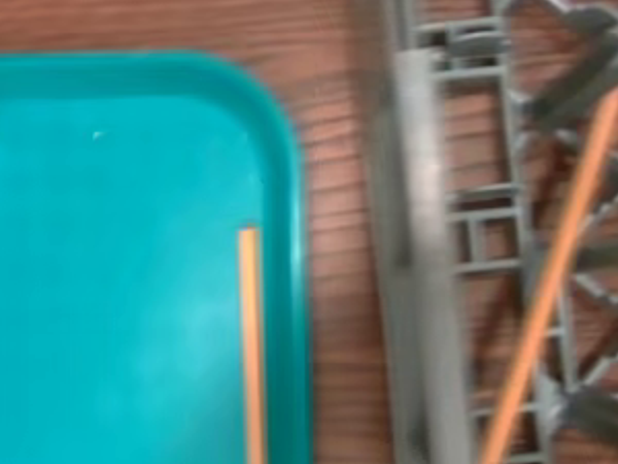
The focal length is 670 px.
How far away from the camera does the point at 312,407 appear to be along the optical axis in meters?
0.256

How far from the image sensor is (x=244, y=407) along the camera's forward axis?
255 mm

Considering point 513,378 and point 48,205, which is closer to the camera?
point 513,378

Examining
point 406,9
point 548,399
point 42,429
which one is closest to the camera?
point 406,9

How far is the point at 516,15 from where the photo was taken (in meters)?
0.262

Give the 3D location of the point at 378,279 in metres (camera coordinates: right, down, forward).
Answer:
(0.027, 0.019, 0.258)

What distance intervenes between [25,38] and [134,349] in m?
0.134

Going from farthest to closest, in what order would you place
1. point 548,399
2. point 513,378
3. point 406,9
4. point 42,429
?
1. point 42,429
2. point 548,399
3. point 513,378
4. point 406,9

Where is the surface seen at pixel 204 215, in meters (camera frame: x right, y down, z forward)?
(-0.041, -0.006, 0.263)

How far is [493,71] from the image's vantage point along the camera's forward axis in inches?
9.68

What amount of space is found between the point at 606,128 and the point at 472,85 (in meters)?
0.057

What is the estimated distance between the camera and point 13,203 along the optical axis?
0.872 feet

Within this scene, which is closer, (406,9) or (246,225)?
(406,9)

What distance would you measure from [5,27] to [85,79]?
0.046 meters

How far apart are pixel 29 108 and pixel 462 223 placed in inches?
6.92

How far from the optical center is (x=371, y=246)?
10.29 inches

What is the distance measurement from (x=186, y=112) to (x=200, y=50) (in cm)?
2.6

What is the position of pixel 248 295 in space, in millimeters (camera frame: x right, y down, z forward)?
(-23, 25, 258)

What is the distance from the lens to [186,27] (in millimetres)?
272

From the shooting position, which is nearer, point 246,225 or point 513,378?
point 513,378

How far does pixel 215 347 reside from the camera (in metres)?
0.258

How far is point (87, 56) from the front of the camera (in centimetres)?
25.5

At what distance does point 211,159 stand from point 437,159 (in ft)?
0.405
